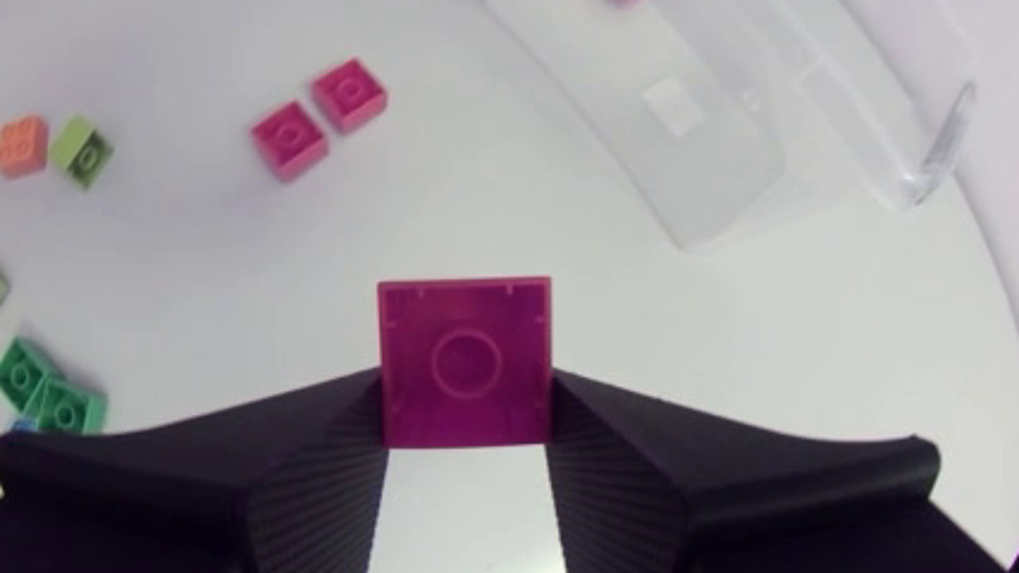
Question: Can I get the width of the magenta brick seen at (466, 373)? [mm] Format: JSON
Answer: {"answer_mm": 31}

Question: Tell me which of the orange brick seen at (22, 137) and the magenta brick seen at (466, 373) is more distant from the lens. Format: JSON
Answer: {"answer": "orange brick"}

